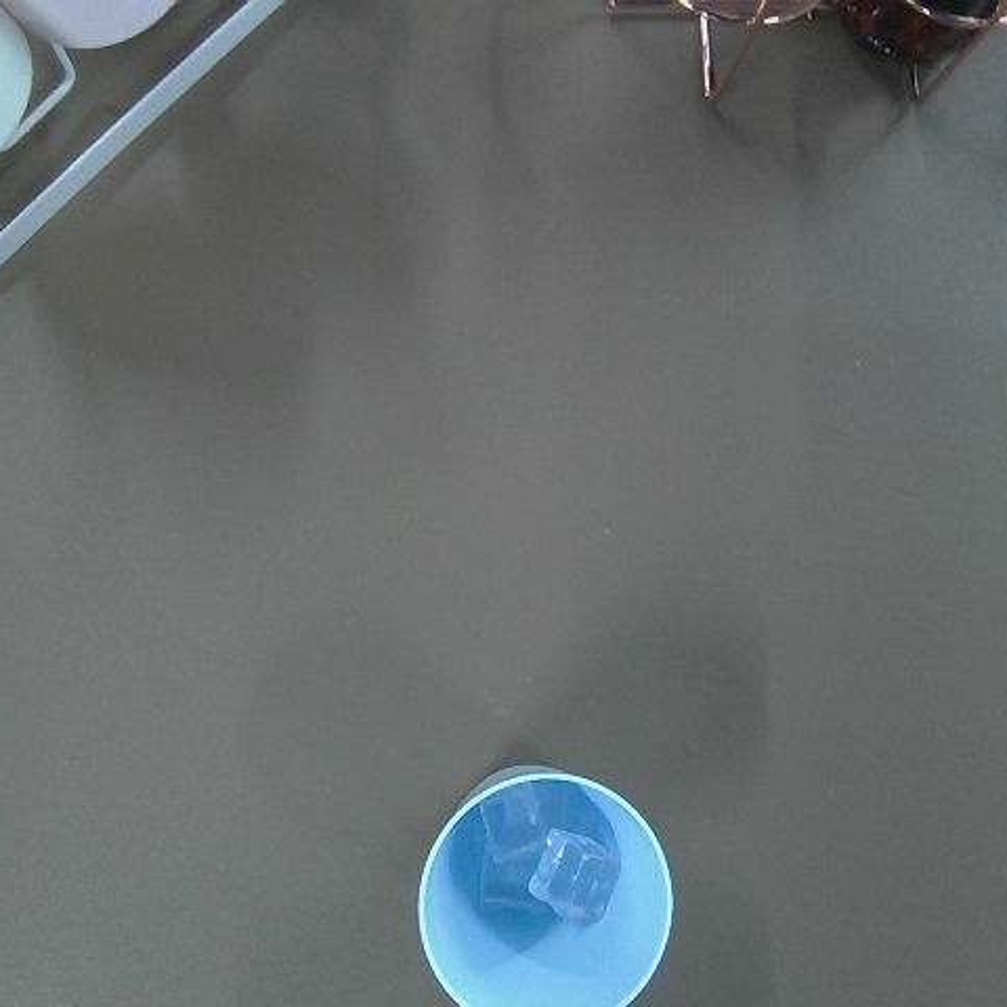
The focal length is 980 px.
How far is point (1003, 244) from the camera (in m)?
0.409
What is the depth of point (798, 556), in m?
0.390
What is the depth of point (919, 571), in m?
0.393
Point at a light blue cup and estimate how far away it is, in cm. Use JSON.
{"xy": [521, 959], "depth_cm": 33.6}
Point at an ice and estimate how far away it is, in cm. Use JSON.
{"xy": [575, 871], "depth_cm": 35.4}
